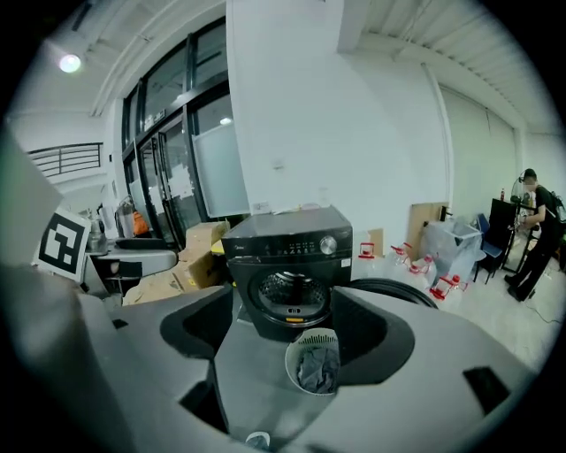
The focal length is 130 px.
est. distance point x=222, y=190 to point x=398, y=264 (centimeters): 213.3
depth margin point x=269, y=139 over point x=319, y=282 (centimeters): 56.0
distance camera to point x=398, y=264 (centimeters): 85.2
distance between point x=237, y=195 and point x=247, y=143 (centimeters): 71.8
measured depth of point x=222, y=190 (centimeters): 174.2
